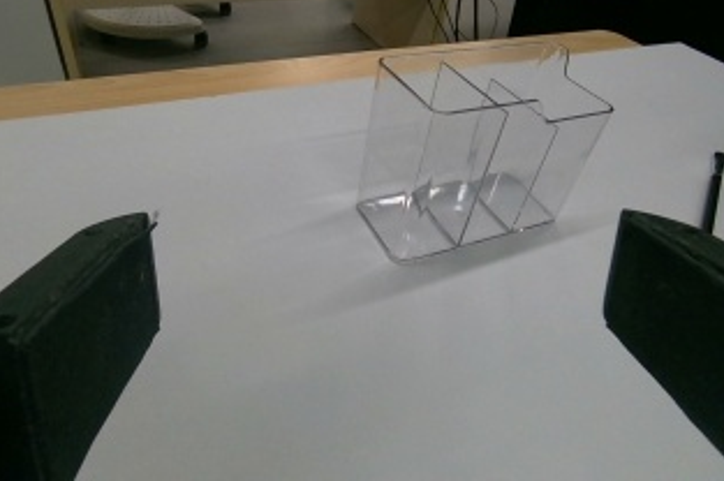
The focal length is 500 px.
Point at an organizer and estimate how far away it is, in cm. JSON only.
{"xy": [486, 126], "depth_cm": 24.3}
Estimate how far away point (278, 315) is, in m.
0.256
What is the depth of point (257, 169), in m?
0.348
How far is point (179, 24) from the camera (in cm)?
175.9
